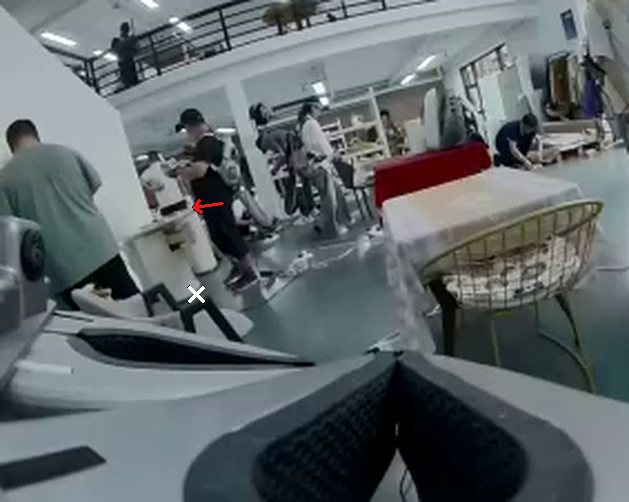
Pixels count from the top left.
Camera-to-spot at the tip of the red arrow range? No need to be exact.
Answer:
Roughly 3.3 m
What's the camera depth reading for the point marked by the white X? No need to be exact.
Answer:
Roughly 3.4 m
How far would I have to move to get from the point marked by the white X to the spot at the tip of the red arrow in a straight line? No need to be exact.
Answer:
Roughly 0.8 m
